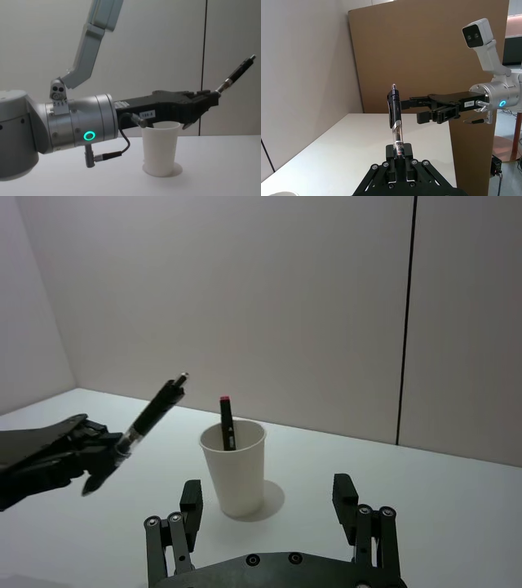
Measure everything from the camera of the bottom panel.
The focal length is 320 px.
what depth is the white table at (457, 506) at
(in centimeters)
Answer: 42.2 cm
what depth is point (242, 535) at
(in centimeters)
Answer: 41.0 cm
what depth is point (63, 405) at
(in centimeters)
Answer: 87.7 cm
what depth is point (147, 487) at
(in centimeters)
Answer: 52.4 cm
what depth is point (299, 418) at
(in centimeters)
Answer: 64.9 cm
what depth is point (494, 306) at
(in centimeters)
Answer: 42.3 cm
